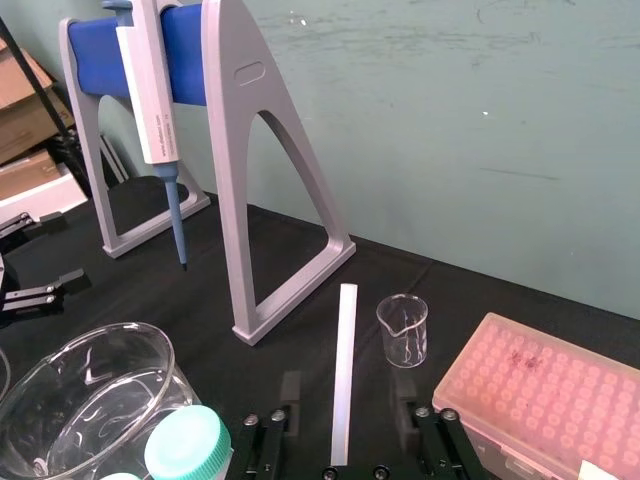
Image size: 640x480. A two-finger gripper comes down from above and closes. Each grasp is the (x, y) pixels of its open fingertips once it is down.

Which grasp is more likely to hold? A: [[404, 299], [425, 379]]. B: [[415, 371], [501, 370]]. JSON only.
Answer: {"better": "A", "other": "finger_hits_object"}

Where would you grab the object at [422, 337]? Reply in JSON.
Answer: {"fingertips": [[366, 338], [442, 335]]}

